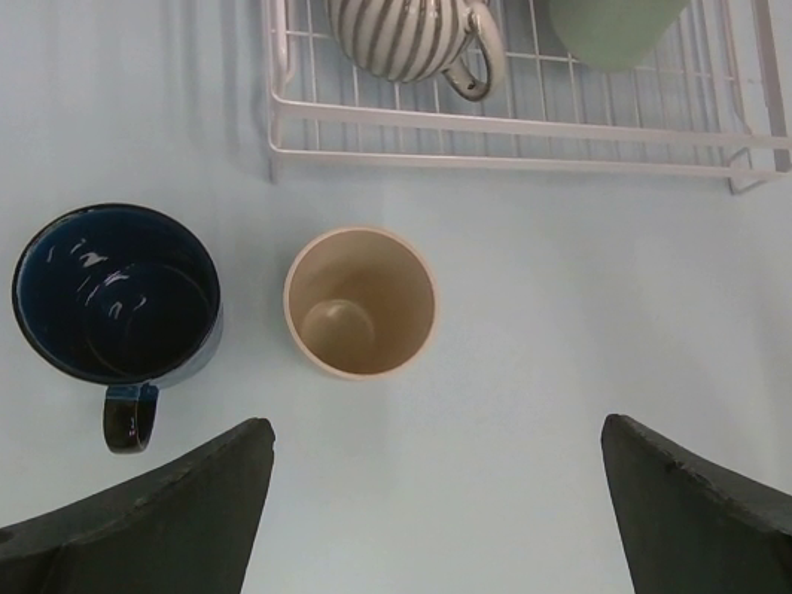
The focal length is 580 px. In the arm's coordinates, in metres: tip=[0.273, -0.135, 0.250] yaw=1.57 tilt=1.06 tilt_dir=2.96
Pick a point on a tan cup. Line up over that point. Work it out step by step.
Tan cup: at (359, 289)
Going straight down, the gripper lands at: (330, 444)
Offset right in the picture ~ 0.014 m
Offset up in the picture ~ 0.097 m
Picture right, in the arm's axes = (cos(yaw), sin(yaw)) = (cos(1.57), sin(1.57)) = (0.001, 1.000)
Picture up, in the arm's axes = (-sin(yaw), cos(yaw)) = (-1.000, 0.001)
Move = offset right * picture right + offset up * picture up = 0.014 * (0.001, 1.000) + 0.097 * (-1.000, 0.001) = (-0.097, 0.014) m
Target = tip + move = (0.273, -0.135) + (-0.097, 0.014) = (0.176, -0.121) m
Length of the move = sqrt((-0.097)**2 + 0.014**2) = 0.098 m
Lined up to begin with (within 0.02 m)? 0.098 >= 0.02, so no
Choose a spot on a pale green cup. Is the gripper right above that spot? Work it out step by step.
Pale green cup: at (608, 33)
Going straight down, the gripper lands at: (330, 444)
Offset right in the picture ~ 0.173 m
Offset up in the picture ~ 0.275 m
Picture right, in the arm's axes = (cos(yaw), sin(yaw)) = (cos(1.57), sin(1.57)) = (0.001, 1.000)
Picture up, in the arm's axes = (-sin(yaw), cos(yaw)) = (-1.000, 0.001)
Move = offset right * picture right + offset up * picture up = 0.173 * (0.001, 1.000) + 0.275 * (-1.000, 0.001) = (-0.275, 0.173) m
Target = tip + move = (0.273, -0.135) + (-0.275, 0.173) = (-0.002, 0.038) m
Length of the move = sqrt((-0.275)**2 + 0.173**2) = 0.325 m
Lined up (within 0.02 m)? 0.325 >= 0.02, so no
